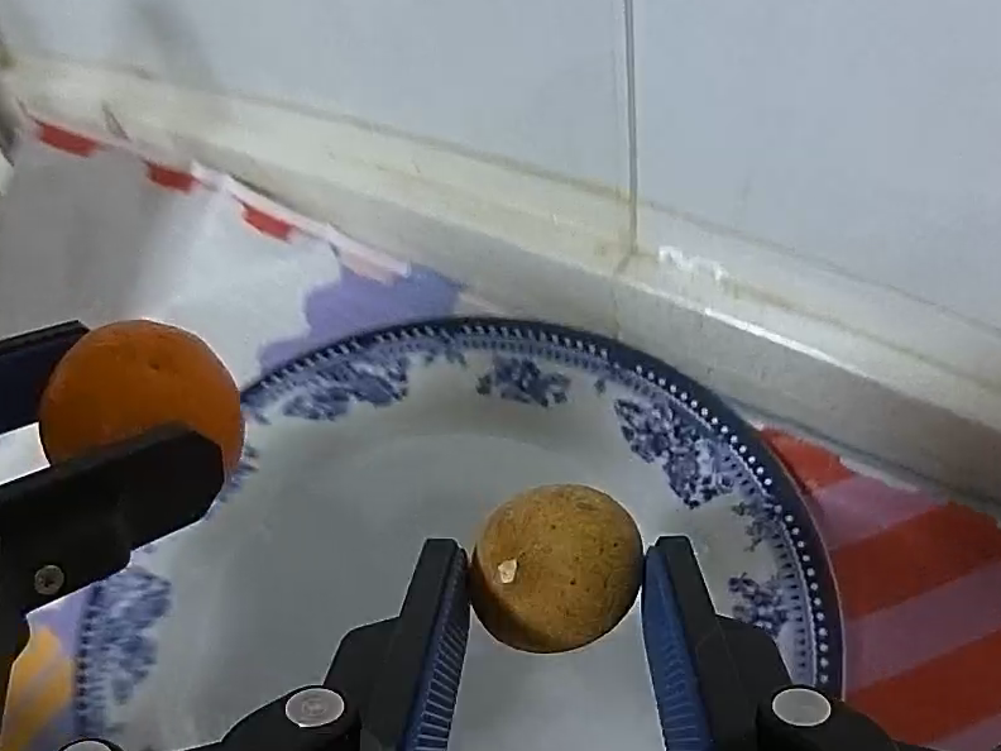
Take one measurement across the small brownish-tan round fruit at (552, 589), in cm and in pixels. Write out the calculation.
Physical size ≈ 2.5 cm
Endpoints: (552, 486), (552, 654)
Apparent size = 654 - 486 = 168 px
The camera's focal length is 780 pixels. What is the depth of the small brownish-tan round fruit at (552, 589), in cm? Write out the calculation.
Distance = focal length · physical size / apparent size = 780 · 2.5 / 168 = 11.6 cm
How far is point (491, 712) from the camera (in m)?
0.19
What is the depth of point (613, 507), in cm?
11.6
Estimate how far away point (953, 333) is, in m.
0.19
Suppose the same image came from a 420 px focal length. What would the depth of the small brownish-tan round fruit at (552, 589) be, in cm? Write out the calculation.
Distance = focal length · physical size / apparent size = 420 · 2.5 / 168 = 6.2 cm
